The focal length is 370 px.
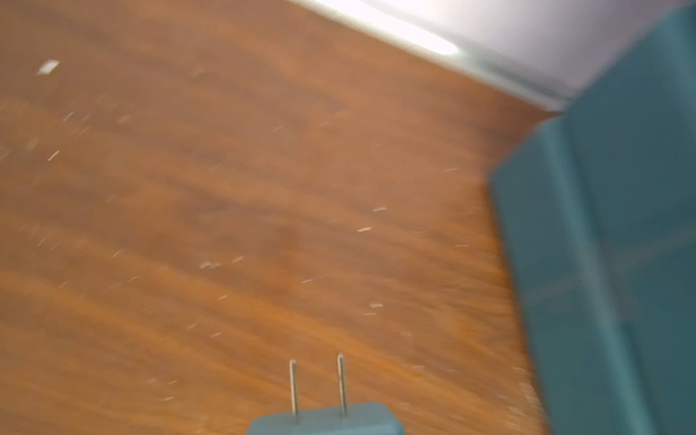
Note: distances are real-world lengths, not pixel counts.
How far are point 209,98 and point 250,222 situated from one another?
94 millimetres

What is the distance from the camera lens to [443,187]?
29.8 cm

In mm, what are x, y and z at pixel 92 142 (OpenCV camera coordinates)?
(-166, -44, 242)

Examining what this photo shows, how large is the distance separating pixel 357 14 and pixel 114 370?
1.027ft

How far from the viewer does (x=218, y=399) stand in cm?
20.8

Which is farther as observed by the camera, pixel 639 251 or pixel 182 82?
pixel 182 82

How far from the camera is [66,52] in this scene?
0.259m

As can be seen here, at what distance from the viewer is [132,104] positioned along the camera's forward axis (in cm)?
25.8

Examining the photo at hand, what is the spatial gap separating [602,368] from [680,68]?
14.6 centimetres

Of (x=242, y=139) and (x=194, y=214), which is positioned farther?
(x=242, y=139)

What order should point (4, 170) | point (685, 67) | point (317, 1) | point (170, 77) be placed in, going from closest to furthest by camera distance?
1. point (685, 67)
2. point (4, 170)
3. point (170, 77)
4. point (317, 1)

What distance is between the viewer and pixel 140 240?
22.8 cm

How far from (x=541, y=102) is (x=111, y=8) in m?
0.366

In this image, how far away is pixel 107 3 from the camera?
0.920 feet

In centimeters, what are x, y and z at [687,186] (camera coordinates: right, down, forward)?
(15.2, -1.2, 17.0)

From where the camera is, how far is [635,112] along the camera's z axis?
7.63 inches

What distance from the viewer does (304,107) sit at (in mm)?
291

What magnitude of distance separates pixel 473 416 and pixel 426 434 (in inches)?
1.41

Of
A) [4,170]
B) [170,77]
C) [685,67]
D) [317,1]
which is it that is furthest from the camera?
[317,1]

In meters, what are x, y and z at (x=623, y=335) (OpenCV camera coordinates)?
(0.148, 0.060, 0.200)

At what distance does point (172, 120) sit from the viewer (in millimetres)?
261

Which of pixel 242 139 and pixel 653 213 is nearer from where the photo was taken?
pixel 653 213

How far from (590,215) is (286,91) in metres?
0.220
